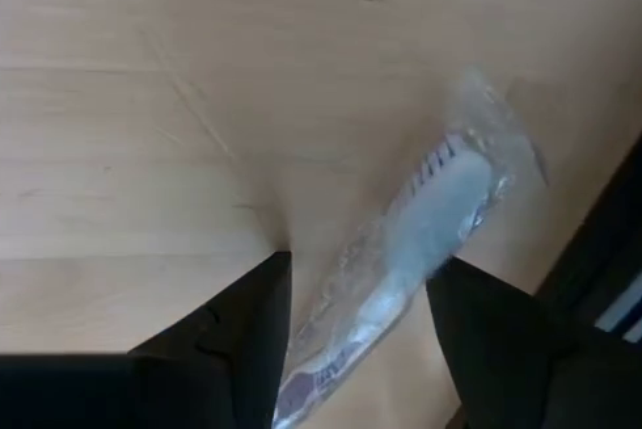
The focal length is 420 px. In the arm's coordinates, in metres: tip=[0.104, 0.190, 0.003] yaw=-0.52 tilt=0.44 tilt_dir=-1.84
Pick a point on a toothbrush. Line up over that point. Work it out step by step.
Toothbrush: at (434, 213)
Going straight down, the gripper lands at: (358, 267)
Offset right in the picture ≈ 0.016 m
Offset up in the picture ≈ 0.020 m
Picture right, in the arm's axes = (cos(yaw), sin(yaw)) = (cos(-0.52), sin(-0.52)) = (0.868, -0.497)
Picture up, in the arm's axes = (-sin(yaw), cos(yaw)) = (0.497, 0.868)
Move = offset right × picture right + offset up × picture up = 0.016 × (0.868, -0.497) + 0.020 × (0.497, 0.868) = (0.024, 0.009) m
Target = tip + move = (0.104, 0.190) + (0.024, 0.009) = (0.128, 0.199) m
Length of the move = √(0.024² + 0.009²) = 0.026 m
Lined up before the move (within 0.02 m)? 0.026 ≥ 0.02, so no
